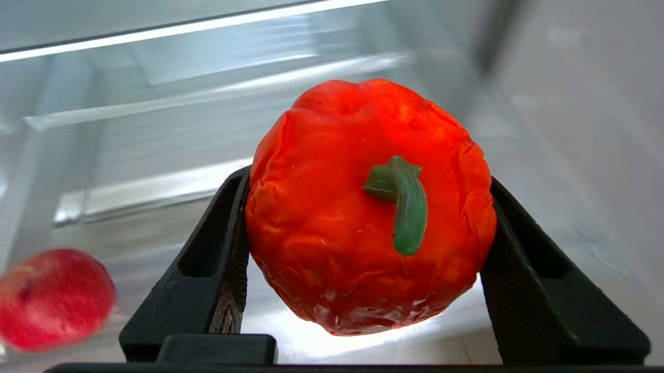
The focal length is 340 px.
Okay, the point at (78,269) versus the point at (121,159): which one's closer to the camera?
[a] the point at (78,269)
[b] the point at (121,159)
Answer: a
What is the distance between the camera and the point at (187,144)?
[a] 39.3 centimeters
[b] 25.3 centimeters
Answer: a
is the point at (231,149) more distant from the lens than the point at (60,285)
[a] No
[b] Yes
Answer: b
